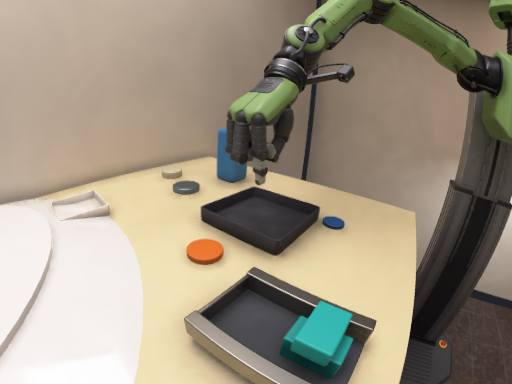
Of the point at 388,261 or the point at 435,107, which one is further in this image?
the point at 435,107

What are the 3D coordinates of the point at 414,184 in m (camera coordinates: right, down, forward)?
(1.214, -0.057, 1.489)

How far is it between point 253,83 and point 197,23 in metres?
0.400

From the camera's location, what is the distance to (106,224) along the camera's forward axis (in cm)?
34.1

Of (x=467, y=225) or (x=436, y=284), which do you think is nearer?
(x=467, y=225)

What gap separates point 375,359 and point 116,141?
721 millimetres

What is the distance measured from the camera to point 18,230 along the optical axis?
22.2 centimetres

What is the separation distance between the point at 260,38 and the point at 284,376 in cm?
116.3

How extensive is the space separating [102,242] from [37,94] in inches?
16.86

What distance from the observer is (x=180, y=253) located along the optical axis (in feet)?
1.002

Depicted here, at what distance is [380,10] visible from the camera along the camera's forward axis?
1.129 feet

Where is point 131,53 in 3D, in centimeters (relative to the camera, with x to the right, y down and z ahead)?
(-35.4, -39.4, 51.2)

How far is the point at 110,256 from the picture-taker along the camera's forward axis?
261 millimetres

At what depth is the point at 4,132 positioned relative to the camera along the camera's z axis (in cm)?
29.3

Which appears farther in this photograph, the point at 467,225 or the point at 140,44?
the point at 467,225

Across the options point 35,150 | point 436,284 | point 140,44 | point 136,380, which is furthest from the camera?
point 436,284

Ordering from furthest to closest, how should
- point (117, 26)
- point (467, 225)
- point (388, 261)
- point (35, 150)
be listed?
point (467, 225) > point (117, 26) > point (35, 150) > point (388, 261)

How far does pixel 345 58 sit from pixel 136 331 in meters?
2.009

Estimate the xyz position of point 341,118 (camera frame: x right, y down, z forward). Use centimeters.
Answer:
(69.0, -59.3, 172.1)

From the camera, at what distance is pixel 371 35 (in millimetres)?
1363

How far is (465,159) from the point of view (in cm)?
54.3

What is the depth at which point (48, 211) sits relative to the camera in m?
0.318

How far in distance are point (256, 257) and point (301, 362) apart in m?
0.176
